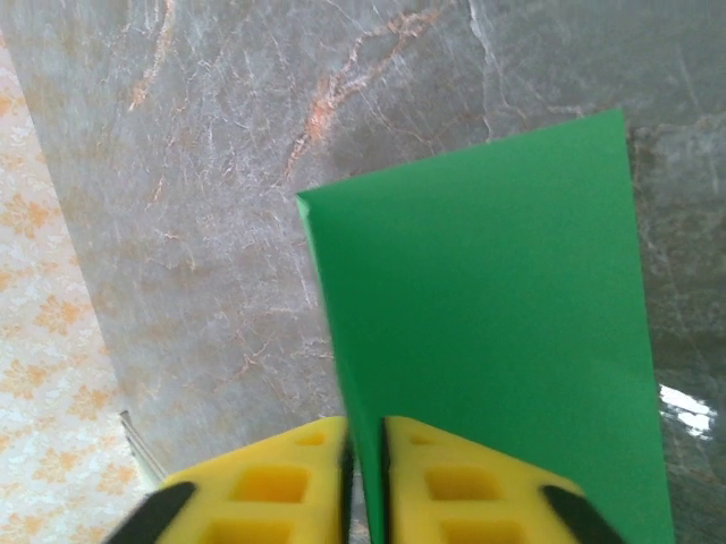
Query: Which is closer to the camera if you compare the point at (682, 396) and the point at (149, 158)?
Result: point at (682, 396)
Query: Which is closer to the camera if you compare the point at (166, 431) and the point at (682, 291)?
Result: point at (682, 291)
Query: Which is closer to the camera if you compare the point at (599, 210) and the point at (28, 257)?
Result: point at (599, 210)
Query: Could you estimate how far the point at (551, 90) is from the camera? Answer in inches. Leave out the unit.
Result: 3.5
Query: Estimate the true distance between the point at (682, 291) and the point at (166, 431). Answer in inches. Leave out the unit.
Result: 20.0
